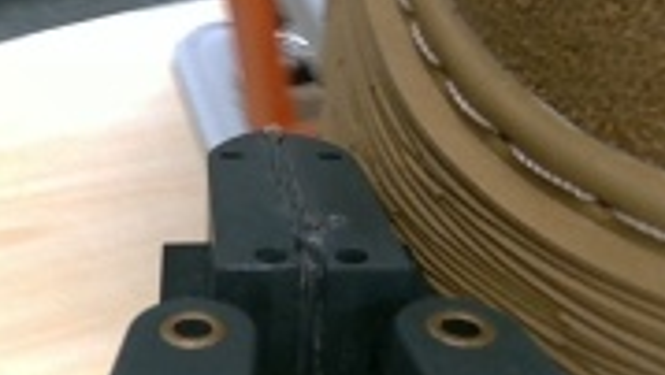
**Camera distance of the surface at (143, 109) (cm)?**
36.3 cm

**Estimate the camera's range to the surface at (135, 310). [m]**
0.306 m

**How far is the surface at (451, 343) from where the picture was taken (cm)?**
7.3 cm

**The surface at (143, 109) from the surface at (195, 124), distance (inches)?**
1.1 in

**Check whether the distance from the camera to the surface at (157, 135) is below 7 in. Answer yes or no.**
no

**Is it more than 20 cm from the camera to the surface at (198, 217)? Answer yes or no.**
yes

